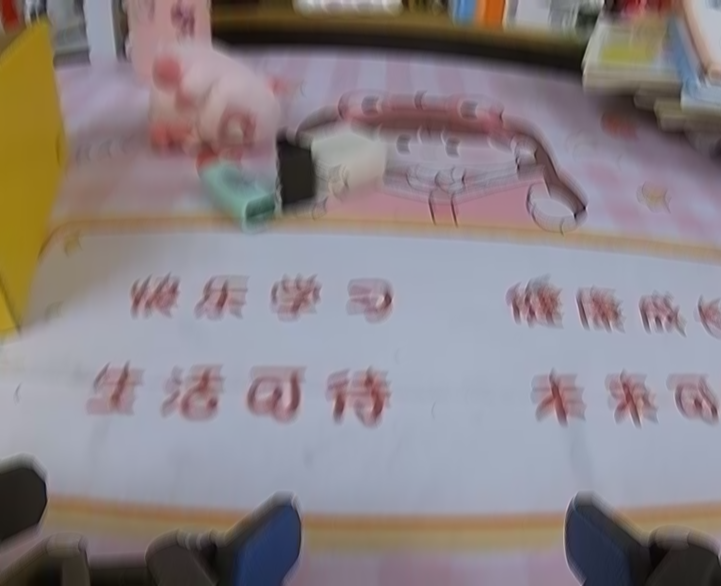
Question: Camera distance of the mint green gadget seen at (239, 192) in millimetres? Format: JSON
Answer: {"value_mm": 350}

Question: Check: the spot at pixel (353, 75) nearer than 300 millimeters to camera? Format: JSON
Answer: {"value": false}

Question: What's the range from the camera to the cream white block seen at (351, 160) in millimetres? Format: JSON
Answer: {"value_mm": 372}

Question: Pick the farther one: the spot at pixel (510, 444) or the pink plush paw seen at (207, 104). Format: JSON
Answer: {"value": "pink plush paw seen at (207, 104)"}

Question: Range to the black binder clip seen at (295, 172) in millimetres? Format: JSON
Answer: {"value_mm": 359}

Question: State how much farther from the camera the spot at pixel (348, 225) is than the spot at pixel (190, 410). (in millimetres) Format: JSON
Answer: {"value_mm": 112}

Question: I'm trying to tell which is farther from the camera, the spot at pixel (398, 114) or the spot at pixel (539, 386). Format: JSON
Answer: {"value": "spot at pixel (398, 114)"}

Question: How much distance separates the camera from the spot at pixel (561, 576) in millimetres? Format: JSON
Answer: {"value_mm": 190}

